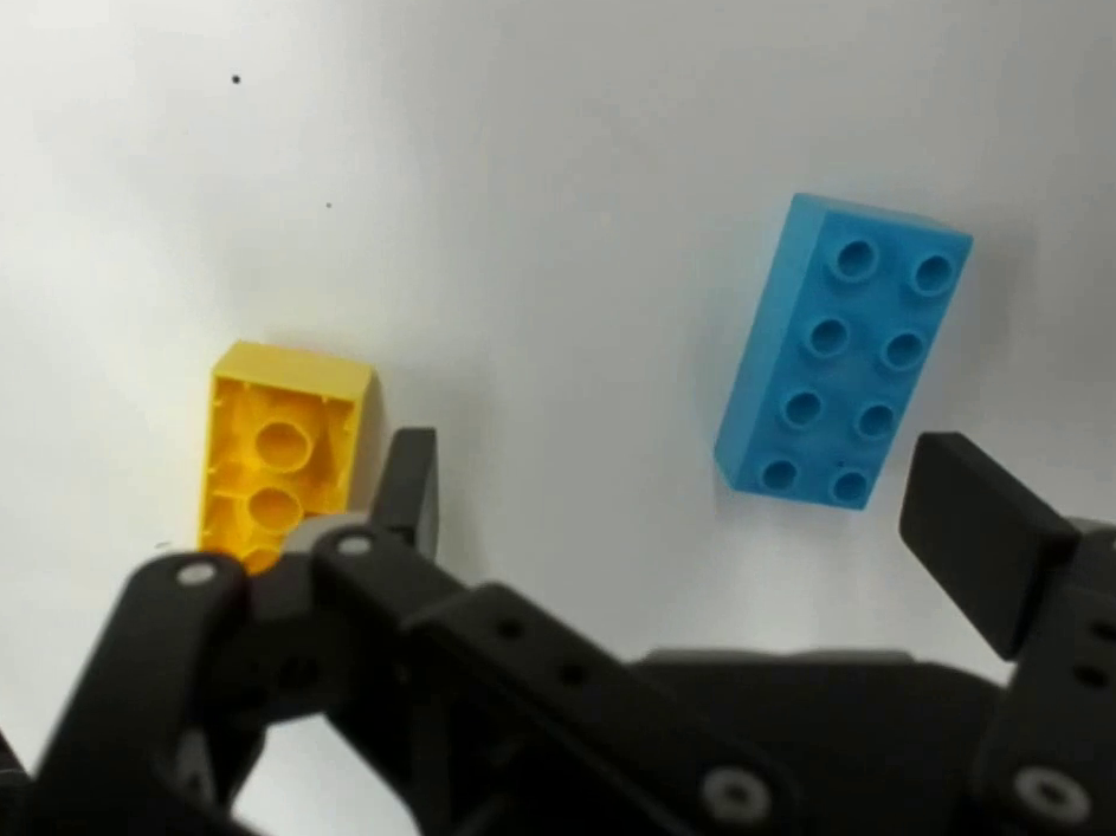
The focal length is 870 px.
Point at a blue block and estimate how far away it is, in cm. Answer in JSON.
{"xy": [845, 363], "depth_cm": 17.7}
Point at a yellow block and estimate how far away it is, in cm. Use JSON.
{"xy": [286, 447], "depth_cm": 19.0}
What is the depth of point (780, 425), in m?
0.180
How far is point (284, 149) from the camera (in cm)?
18.3
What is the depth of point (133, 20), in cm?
17.3
